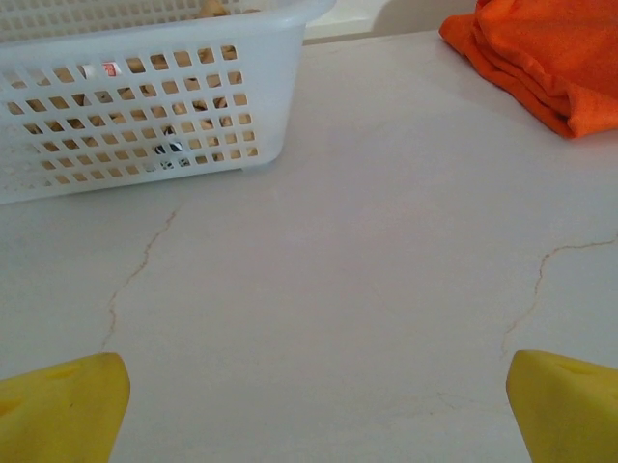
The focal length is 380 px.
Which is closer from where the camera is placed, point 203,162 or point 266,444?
point 266,444

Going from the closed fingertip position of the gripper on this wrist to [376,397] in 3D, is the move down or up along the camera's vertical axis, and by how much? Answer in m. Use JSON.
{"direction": "down", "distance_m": 0.033}

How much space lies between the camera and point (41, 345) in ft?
0.585

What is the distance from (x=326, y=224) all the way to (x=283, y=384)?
9.3 cm

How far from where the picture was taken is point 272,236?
214mm

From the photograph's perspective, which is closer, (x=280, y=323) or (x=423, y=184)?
(x=280, y=323)

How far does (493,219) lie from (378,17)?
0.954 ft

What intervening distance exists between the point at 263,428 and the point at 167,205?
147 millimetres

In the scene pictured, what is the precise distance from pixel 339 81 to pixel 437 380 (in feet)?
0.854

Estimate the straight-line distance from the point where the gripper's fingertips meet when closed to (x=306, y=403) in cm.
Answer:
7.0

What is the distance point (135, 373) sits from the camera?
0.166 m

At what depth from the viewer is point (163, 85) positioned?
0.180 meters

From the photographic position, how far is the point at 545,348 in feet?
0.529

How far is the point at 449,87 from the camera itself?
0.311 metres

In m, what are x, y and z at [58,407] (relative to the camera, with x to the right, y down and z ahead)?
(-0.048, 0.034, 0.071)

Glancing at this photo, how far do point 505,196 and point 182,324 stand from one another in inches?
7.60

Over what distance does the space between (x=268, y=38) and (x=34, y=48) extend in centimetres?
9.3

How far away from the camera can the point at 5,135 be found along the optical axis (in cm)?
18.9

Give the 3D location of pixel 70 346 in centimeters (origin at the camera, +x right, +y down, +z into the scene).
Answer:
(-11.3, 5.5, 17.7)

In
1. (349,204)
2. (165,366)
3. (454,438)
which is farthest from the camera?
(349,204)

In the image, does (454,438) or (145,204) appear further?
(145,204)

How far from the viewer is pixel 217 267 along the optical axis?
7.99 inches

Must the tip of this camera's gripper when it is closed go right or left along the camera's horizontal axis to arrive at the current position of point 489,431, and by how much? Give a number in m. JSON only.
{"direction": "right", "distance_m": 0.066}

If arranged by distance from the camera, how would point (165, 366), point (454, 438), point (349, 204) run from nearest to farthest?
point (454, 438) < point (165, 366) < point (349, 204)

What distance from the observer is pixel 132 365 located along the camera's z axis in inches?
6.66

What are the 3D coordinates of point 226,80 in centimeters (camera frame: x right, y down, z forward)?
(-4.0, -7.2, 18.1)

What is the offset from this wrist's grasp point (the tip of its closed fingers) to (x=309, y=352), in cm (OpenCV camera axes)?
(-0.2, 1.9, 7.4)
